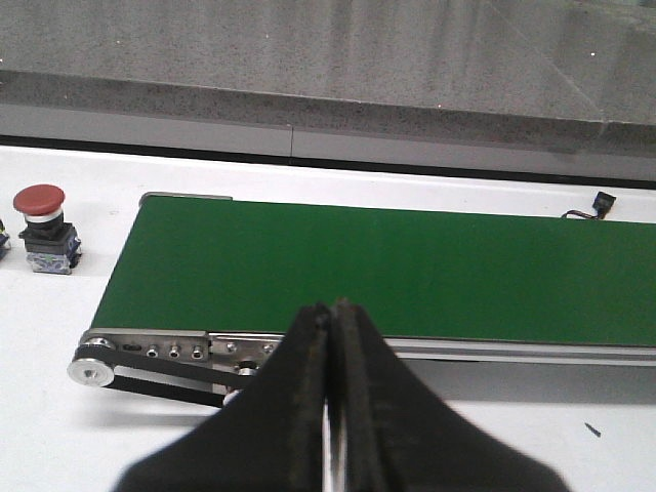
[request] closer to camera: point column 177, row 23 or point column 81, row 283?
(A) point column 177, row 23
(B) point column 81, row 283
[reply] B
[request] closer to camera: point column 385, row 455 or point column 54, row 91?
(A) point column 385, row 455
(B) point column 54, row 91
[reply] A
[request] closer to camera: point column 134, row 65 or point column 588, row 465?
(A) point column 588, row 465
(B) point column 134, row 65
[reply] A
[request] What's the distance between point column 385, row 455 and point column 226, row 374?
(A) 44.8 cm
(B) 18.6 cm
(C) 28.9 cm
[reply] C
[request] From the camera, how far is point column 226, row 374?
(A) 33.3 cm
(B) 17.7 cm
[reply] A
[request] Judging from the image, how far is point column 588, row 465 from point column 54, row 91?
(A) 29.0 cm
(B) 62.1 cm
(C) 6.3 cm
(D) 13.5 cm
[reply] B
